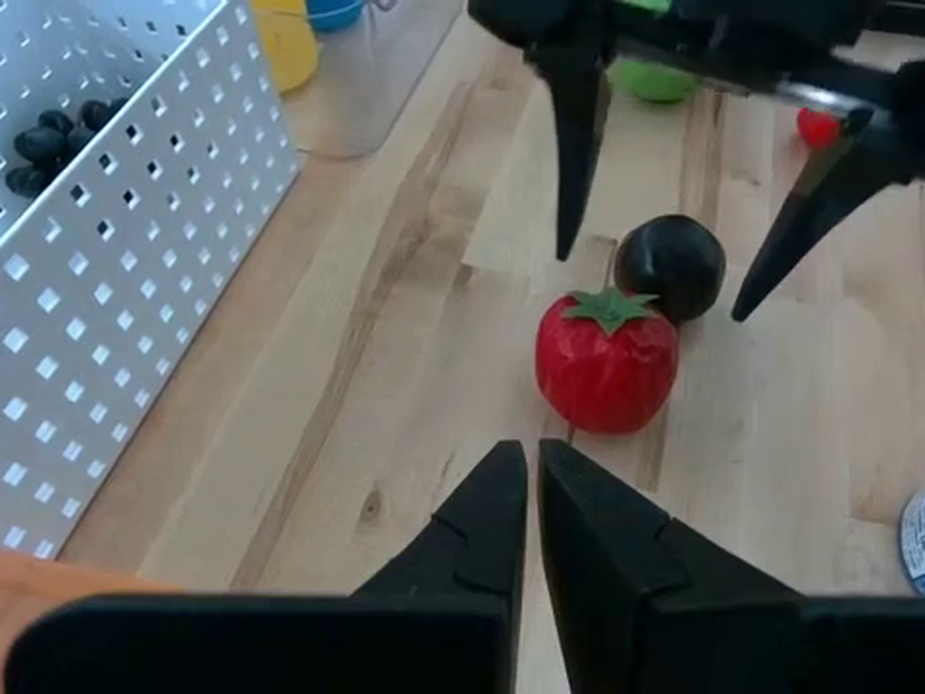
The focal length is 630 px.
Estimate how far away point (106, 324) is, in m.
0.280
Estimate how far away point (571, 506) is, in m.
0.081
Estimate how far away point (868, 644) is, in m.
0.035
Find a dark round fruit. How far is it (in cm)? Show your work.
Position in the image: (671, 265)
Endpoints: (627, 234), (718, 293)
Span in pixels = √((718 − 627)² + (293 − 234)²) = 108 px
Actual span ≈ 5.5 cm
Depth = focal length × actual span / span in pixels = 630 × 5.5 / 108 = 32.1 cm
